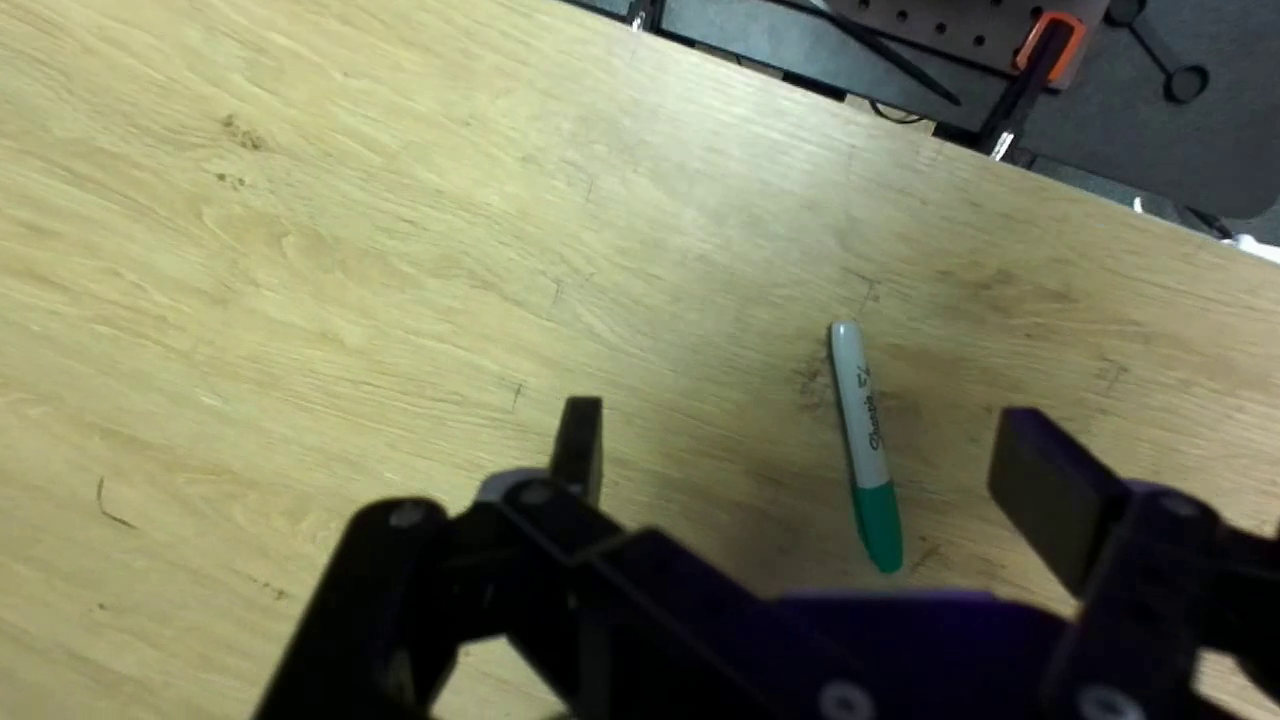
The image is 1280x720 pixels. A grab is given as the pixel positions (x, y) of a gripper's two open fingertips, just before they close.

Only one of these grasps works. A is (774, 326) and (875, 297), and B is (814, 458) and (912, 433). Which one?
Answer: B

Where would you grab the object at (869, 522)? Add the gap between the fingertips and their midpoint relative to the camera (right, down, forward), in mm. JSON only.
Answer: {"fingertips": [[827, 451], [902, 440]], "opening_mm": 38, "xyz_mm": [114, 43, 383]}

